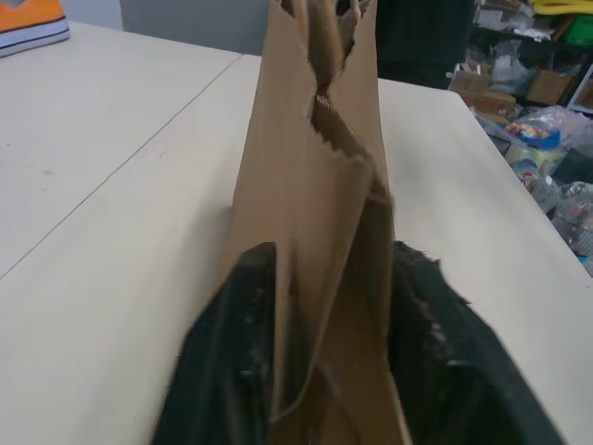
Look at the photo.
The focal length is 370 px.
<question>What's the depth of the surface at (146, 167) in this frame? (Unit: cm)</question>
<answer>30.2 cm</answer>
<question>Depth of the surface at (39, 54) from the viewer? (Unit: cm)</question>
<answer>46.1 cm</answer>
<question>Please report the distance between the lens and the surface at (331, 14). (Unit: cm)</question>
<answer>9.1 cm</answer>
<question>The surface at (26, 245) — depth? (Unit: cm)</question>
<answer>21.3 cm</answer>
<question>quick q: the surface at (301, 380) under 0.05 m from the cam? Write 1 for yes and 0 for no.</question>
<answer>0</answer>
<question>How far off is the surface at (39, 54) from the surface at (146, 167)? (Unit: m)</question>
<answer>0.311 m</answer>
